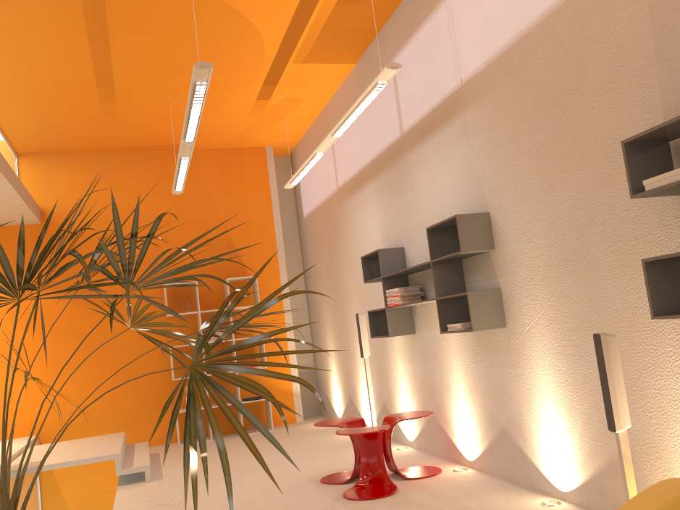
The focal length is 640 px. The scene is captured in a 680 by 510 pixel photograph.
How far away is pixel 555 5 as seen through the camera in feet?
11.7

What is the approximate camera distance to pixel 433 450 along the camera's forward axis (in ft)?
18.3

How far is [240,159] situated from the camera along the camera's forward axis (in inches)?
352

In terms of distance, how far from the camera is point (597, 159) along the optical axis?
3360 millimetres

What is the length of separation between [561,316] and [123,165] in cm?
647

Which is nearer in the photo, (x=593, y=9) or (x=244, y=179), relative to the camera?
(x=593, y=9)

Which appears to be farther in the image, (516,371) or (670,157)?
(516,371)

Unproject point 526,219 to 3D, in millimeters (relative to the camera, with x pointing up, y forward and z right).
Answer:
(222, 4007, 1155)

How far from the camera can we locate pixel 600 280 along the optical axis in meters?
3.41

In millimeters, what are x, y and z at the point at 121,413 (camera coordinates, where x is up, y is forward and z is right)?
(-1989, 8014, -2749)

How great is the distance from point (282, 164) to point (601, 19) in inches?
266

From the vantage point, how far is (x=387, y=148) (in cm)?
603

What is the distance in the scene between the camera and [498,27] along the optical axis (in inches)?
162

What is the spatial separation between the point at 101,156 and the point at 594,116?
676 cm

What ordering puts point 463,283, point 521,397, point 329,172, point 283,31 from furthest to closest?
point 329,172
point 283,31
point 463,283
point 521,397

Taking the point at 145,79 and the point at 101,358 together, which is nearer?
the point at 145,79

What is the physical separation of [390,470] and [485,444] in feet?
2.66

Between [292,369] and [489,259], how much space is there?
15.9 feet

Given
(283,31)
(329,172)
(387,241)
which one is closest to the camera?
(283,31)

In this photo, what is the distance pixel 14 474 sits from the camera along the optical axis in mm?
5565

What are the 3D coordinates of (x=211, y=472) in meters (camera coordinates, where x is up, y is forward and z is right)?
(-2.03, 5.96, -1.20)

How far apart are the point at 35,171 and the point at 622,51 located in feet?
23.8

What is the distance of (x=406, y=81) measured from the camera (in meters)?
5.50
